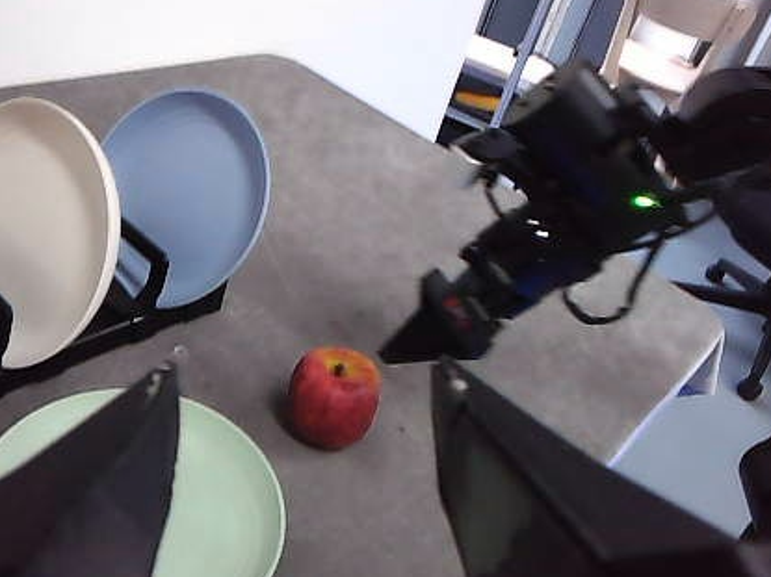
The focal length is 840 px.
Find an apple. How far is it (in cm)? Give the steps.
Pixel: (335, 397)
Opposite edges: (319, 450), (344, 347)
Apparent span = √((344 - 319)² + (450 - 347)²) = 106 px
Actual span ≈ 8.2 cm
Distance = focal length × actual span / apparent span = 840 × 8.2 / 106 = 65.0 cm
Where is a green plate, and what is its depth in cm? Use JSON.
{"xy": [229, 533], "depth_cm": 56.8}
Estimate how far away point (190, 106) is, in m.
0.743
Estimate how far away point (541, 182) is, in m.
0.540
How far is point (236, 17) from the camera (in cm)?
123.1
